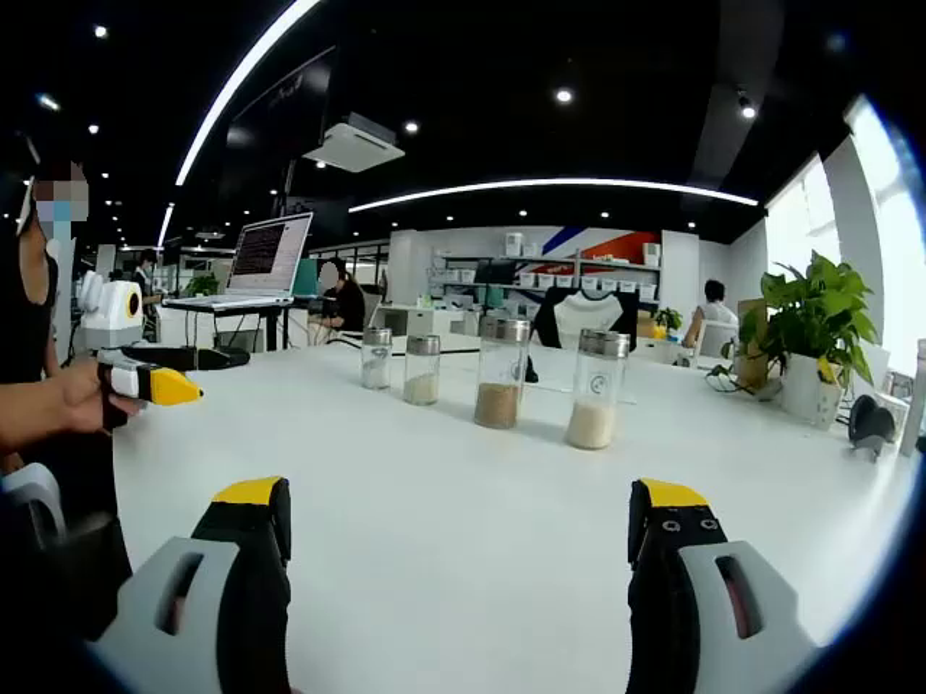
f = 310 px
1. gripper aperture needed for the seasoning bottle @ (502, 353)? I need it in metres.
0.049
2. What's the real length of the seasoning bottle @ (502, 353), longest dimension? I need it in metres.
0.119
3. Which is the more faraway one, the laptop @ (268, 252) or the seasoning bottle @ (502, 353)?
laptop
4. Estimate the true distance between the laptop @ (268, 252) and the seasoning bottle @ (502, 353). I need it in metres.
0.775
